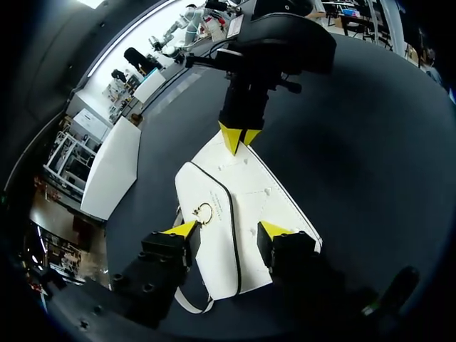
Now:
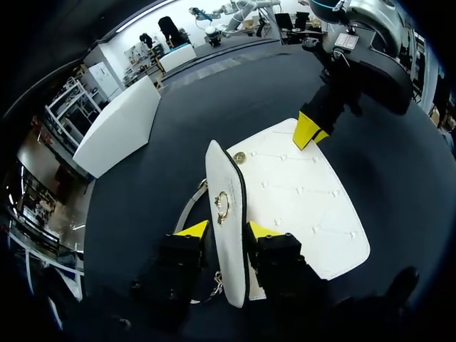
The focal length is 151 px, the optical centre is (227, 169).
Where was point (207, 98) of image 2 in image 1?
[176, 122]
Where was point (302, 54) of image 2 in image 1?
hidden
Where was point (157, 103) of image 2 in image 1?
[138, 138]
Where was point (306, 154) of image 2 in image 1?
[238, 158]
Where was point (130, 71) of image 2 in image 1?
[113, 109]
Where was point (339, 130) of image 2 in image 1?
[294, 112]
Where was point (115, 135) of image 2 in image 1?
[108, 180]
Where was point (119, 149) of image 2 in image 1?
[116, 191]
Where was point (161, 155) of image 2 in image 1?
[148, 187]
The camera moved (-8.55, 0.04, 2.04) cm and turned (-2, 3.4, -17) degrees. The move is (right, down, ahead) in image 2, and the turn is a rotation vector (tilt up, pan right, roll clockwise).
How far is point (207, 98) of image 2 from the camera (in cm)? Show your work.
Same point in image 1: (176, 122)
Lens distortion: too large to triangulate
Estimated depth ≈ 45.7 cm
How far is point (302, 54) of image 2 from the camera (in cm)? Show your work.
Same point in image 1: hidden, so can't triangulate
Estimated depth ≈ 53.2 cm
